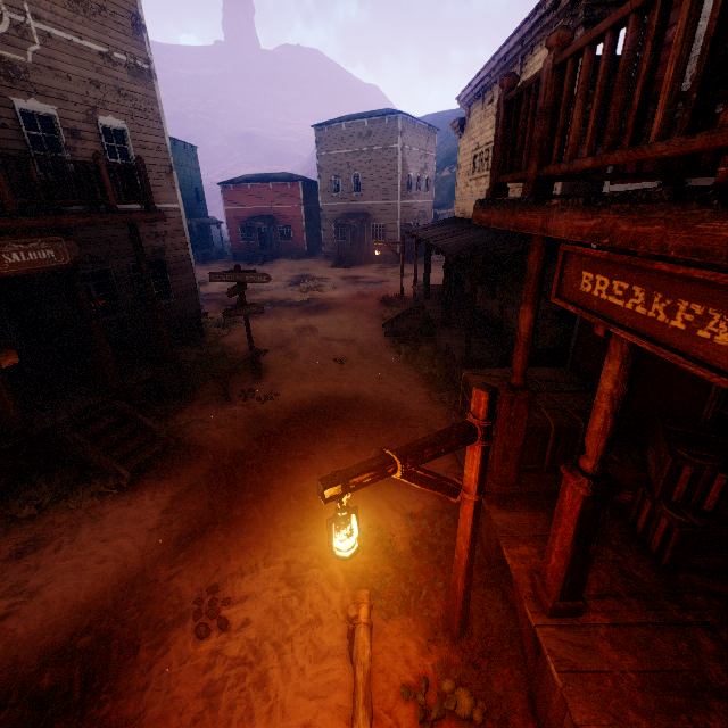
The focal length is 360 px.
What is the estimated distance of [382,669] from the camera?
164 inches

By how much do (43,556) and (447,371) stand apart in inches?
382

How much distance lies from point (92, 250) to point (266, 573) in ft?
34.1

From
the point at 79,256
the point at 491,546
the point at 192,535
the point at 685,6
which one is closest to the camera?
the point at 685,6

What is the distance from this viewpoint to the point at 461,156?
1611 cm

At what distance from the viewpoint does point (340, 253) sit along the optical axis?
106 ft

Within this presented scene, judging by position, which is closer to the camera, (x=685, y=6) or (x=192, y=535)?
(x=685, y=6)

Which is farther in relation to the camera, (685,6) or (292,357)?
(292,357)

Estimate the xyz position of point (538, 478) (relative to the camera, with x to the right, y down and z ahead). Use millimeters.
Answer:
(2651, 1736, 5527)

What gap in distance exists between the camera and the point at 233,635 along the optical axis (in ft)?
14.8

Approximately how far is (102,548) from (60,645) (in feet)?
4.60

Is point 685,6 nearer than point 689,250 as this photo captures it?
No

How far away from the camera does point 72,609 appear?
16.0 feet

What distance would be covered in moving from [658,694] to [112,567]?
21.9ft

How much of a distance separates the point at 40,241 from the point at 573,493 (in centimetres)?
900

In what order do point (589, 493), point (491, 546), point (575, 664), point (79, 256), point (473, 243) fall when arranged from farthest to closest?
1. point (473, 243)
2. point (79, 256)
3. point (491, 546)
4. point (575, 664)
5. point (589, 493)

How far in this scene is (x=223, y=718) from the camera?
378 centimetres

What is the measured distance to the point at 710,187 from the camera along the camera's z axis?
137 centimetres

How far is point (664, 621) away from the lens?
3.59 metres

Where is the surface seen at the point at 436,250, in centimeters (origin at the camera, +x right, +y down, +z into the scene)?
(208, -326, 1049)

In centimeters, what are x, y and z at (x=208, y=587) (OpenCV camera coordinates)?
(-218, 314, 511)

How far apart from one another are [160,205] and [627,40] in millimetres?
13857

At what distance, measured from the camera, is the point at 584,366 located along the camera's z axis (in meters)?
7.61
